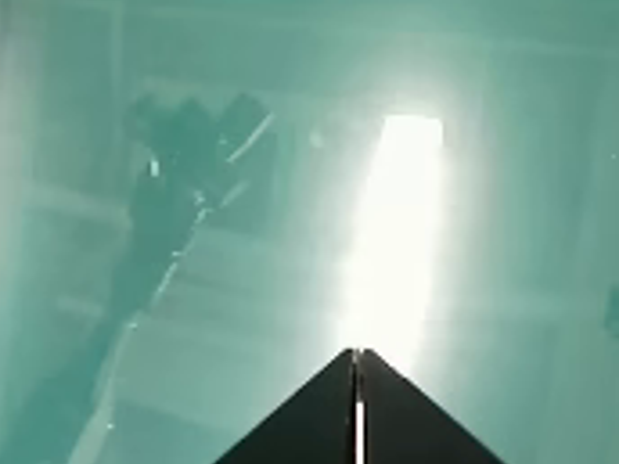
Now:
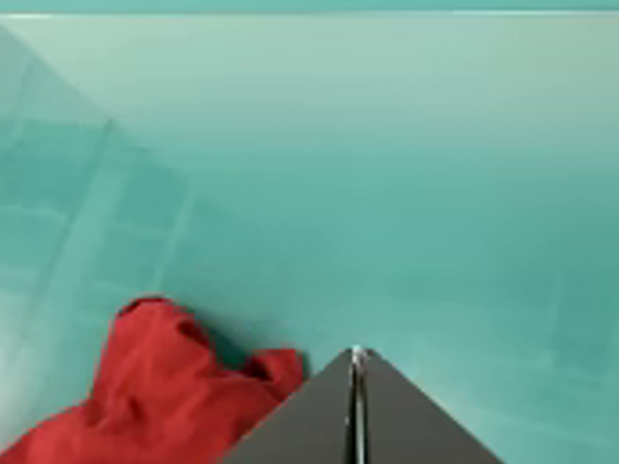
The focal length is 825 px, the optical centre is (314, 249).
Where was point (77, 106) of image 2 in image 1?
out of view
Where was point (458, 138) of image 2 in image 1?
out of view
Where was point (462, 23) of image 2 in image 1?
out of view
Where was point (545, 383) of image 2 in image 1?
out of view
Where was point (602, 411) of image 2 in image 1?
[553, 1]
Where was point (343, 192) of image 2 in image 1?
out of view
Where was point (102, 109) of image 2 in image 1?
out of view
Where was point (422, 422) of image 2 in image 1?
on the gripper
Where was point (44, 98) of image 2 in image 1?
out of view
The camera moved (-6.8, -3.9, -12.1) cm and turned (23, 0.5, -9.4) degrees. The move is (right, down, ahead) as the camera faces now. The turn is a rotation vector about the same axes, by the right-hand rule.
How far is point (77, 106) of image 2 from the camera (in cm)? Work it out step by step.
Same point in image 1: out of view, so can't triangulate
Depth by eye ≈ 81.0 cm
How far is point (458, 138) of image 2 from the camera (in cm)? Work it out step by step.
Same point in image 1: out of view, so can't triangulate
Depth by eye ≈ 63.0 cm
